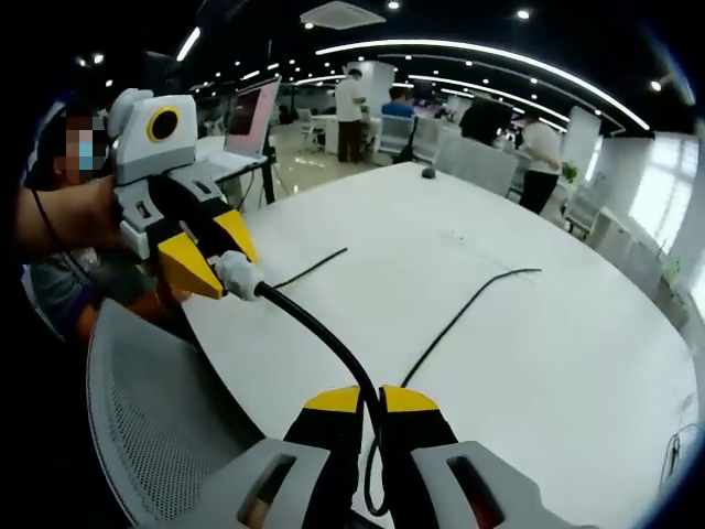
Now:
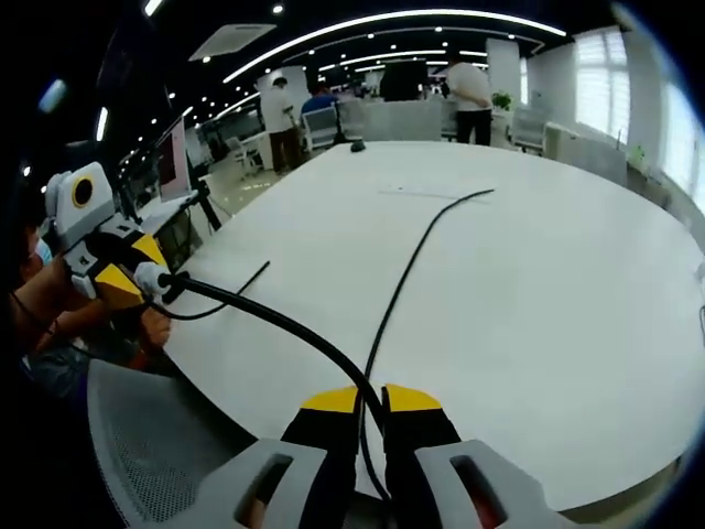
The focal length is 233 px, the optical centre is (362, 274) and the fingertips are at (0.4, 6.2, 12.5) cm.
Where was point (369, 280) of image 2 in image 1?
[414, 322]
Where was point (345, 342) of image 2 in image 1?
[378, 373]
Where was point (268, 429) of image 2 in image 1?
[276, 421]
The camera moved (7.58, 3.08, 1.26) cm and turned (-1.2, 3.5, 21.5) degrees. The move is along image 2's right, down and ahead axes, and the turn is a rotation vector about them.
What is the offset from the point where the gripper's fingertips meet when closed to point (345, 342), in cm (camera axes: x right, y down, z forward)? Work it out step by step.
Same point in image 1: (378, 373)
Lens distortion: too large to triangulate
Depth by eye ≈ 29.1 cm
Right of the camera ≈ -2.2 cm
Down from the camera ≈ 8.8 cm
From the fingertips = (right, down, depth) - fingertips = (-2.2, 8.8, 29.1) - (0.4, 6.2, 12.5) = (-2.6, 2.6, 16.6) cm
Between the fingers? no
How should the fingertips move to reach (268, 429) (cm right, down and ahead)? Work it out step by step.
Same point in image 1: (276, 421)
Lens distortion: too large to triangulate
Depth by eye ≈ 21.1 cm
Right of the camera ≈ -11.0 cm
Down from the camera ≈ 18.1 cm
From the fingertips = (right, down, depth) - fingertips = (-11.0, 18.1, 21.1) - (0.4, 6.2, 12.5) = (-11.4, 11.9, 8.6) cm
Between the fingers? no
